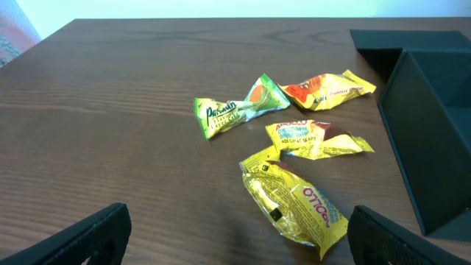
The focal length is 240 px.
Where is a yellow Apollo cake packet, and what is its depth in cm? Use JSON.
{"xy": [306, 218], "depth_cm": 19.8}
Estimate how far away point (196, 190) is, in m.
0.25
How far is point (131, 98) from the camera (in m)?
0.37
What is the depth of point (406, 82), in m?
0.26
